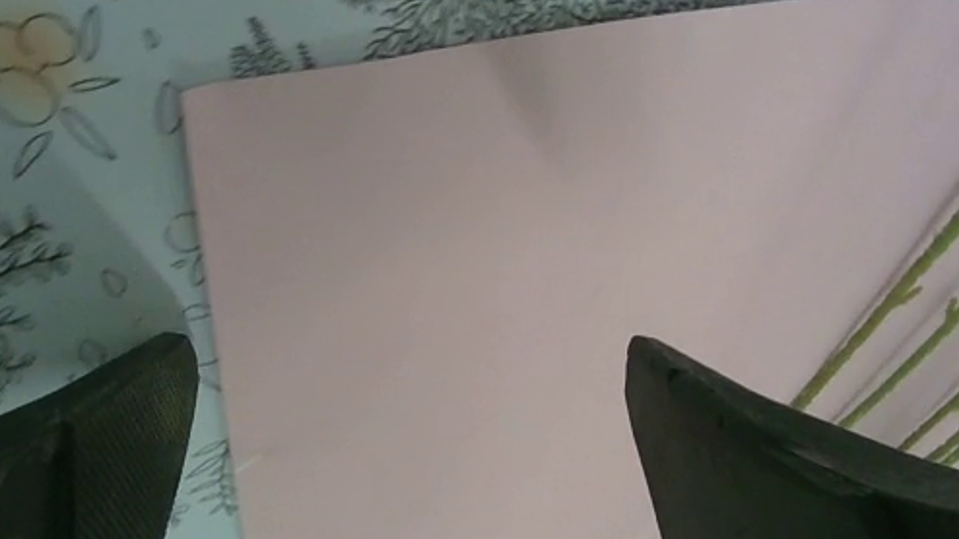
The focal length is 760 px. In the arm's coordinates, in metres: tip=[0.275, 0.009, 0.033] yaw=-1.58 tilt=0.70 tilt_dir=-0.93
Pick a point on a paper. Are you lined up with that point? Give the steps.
Paper: at (443, 233)
Spot straight below the gripper: (344, 295)
Offset right in the picture ≈ 0.026 m
Offset up in the picture ≈ 0.008 m
Picture right, in the arm's axes = (cos(yaw), sin(yaw)) = (cos(-1.58), sin(-1.58)) = (-0.009, -1.000)
Picture up, in the arm's axes = (-sin(yaw), cos(yaw)) = (1.000, -0.009)
Move = offset right · picture right + offset up · picture up = 0.026 · (-0.009, -1.000) + 0.008 · (1.000, -0.009) = (0.008, -0.026) m
New position = tip + move = (0.275, 0.009) + (0.008, -0.026) = (0.283, -0.017) m
Length of the move = √(0.008² + (-0.026)²) = 0.027 m
Lined up (within 0.02 m)? 0.027 ≥ 0.02, so no
